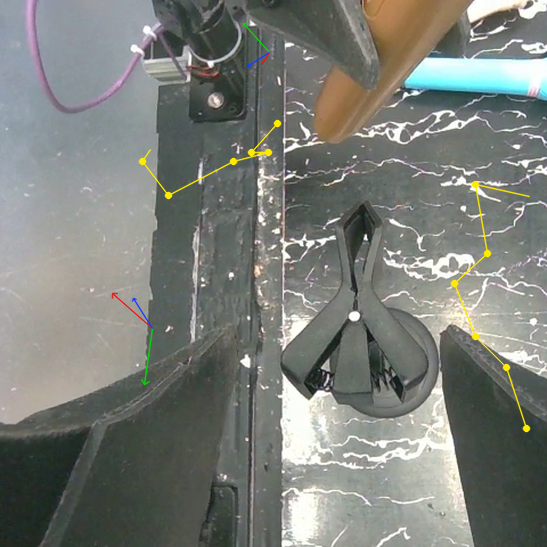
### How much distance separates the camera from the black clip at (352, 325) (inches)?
Relative to the camera, the black clip at (352, 325) sits at a depth of 6.4 in.

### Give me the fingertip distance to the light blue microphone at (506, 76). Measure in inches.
From the end effector fingertips to the light blue microphone at (506, 76) it is 16.9 in.

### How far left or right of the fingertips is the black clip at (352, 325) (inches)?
Centering the tool tip on the black clip at (352, 325) calls for a sideways translation of 0.2 in right.

